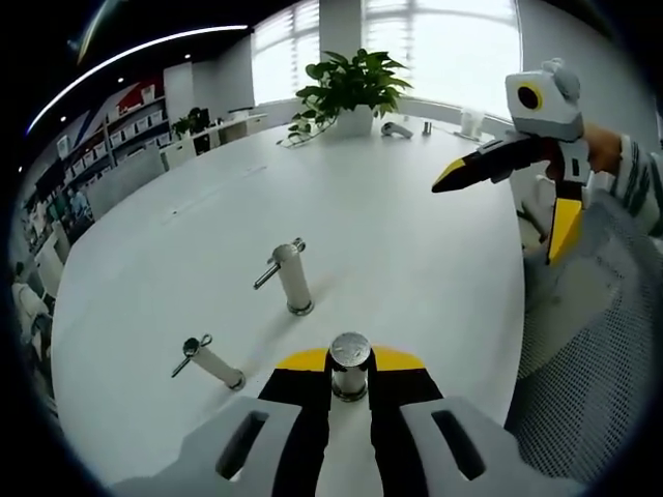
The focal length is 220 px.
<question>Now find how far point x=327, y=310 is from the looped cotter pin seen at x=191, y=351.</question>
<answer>~123 mm</answer>
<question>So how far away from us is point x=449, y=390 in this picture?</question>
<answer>~129 mm</answer>
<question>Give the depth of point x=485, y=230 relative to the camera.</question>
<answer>~283 mm</answer>
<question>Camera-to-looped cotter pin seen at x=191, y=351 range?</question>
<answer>~93 mm</answer>
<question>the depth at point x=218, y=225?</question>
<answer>~307 mm</answer>
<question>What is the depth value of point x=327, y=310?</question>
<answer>~193 mm</answer>
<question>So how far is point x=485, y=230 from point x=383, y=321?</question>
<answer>~225 mm</answer>
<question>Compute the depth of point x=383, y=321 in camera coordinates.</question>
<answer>~182 mm</answer>
